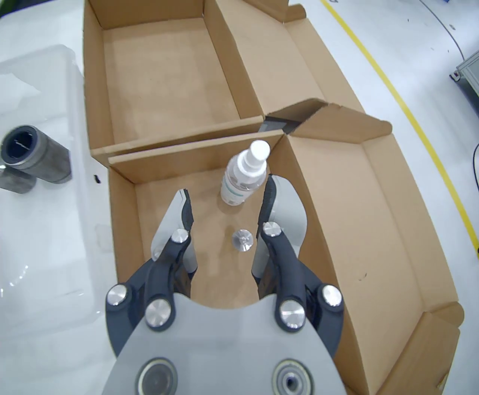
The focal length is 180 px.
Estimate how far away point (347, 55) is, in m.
1.330
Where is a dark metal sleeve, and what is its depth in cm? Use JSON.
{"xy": [35, 154], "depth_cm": 18.6}
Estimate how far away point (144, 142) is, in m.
0.206
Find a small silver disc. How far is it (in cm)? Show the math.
Pixel: (243, 239)
Edge pixels: (242, 229), (242, 251)
Size in pixels = 251 - 229 = 22 px
Physical size ≈ 3.1 cm
Distance = focal length * physical size / size in pixels = 180 * 3.1 / 22 = 25.4 cm
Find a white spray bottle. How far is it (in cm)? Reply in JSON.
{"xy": [244, 175], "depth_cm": 15.6}
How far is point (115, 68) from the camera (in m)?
0.303
